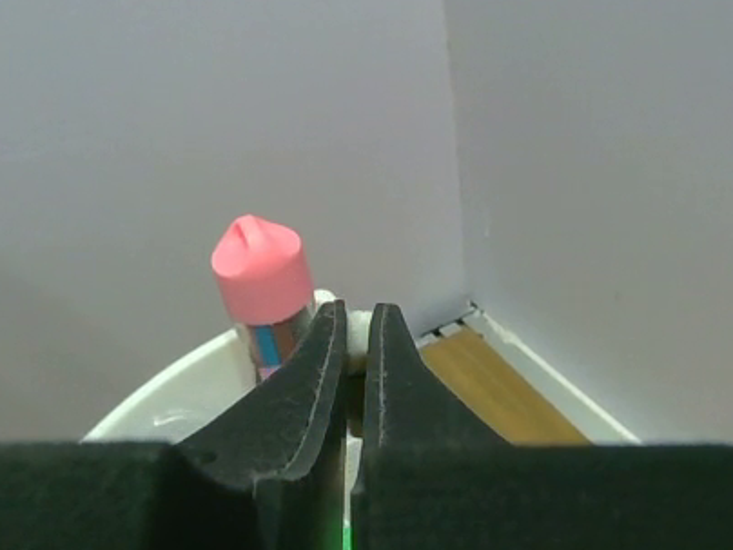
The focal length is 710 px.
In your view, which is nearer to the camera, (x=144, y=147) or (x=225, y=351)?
(x=225, y=351)

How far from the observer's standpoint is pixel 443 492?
0.033 metres

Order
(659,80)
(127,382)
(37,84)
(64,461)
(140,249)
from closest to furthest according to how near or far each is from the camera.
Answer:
(64,461) → (659,80) → (37,84) → (140,249) → (127,382)

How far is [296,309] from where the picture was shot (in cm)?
33.2

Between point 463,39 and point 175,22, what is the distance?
24.7cm

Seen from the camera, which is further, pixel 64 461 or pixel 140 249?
pixel 140 249

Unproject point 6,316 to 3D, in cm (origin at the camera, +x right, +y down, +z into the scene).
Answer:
(-28.3, 3.2, 57.0)

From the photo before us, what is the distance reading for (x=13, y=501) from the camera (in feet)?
0.111

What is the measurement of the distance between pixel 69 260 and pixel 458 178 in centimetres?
37.2

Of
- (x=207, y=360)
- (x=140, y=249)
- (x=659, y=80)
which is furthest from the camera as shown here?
(x=140, y=249)

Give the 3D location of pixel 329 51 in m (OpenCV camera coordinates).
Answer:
(-0.031, -0.188, 0.589)

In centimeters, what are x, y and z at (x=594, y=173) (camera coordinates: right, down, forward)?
(17.4, -7.8, 53.4)

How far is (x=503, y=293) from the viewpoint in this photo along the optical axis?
2.430ft

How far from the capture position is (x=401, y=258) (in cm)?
73.6

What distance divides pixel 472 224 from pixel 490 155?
0.101 m

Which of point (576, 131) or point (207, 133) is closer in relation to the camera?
point (576, 131)

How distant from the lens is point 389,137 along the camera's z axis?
0.657 m

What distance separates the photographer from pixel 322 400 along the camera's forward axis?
3.77 inches

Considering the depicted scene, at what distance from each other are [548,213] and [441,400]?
54.0 cm

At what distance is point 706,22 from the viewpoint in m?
0.389

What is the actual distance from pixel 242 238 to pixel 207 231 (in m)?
0.303

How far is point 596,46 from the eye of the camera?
476 millimetres

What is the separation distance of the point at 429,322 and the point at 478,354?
9.3cm
